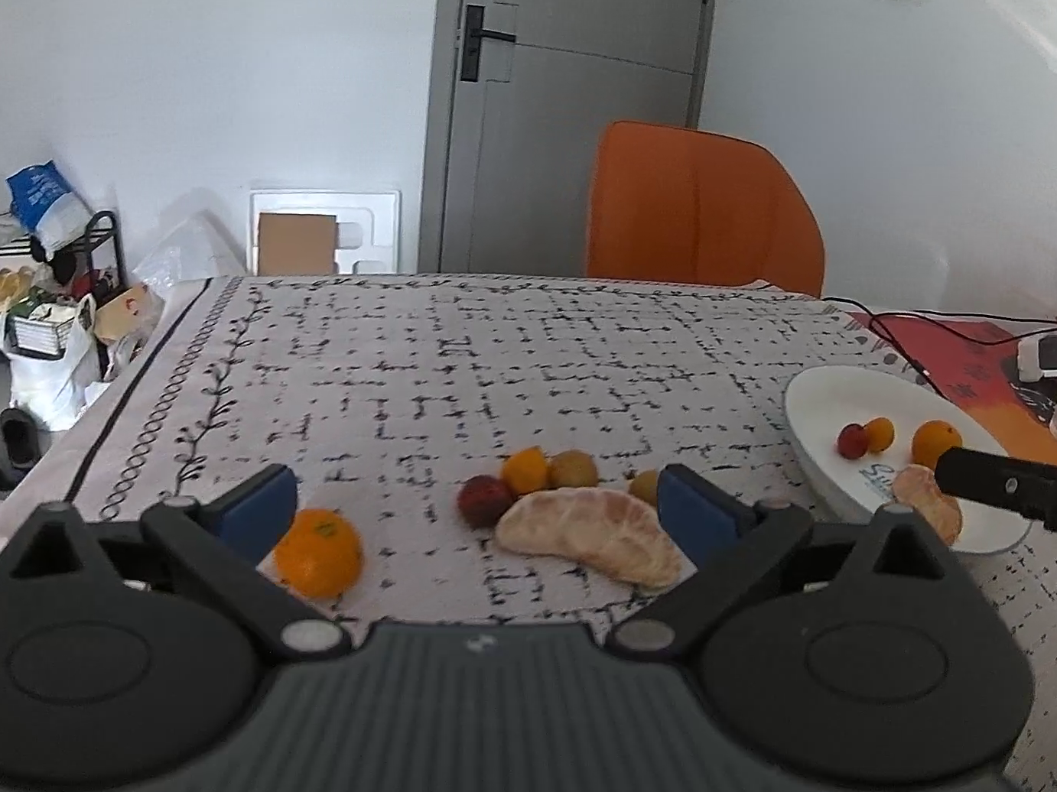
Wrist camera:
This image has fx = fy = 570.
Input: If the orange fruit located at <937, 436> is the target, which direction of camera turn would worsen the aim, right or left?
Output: left
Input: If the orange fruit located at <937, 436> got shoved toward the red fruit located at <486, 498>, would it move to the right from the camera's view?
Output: no
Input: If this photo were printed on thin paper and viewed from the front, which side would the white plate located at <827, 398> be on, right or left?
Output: right
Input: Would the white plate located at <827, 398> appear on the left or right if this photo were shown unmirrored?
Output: right
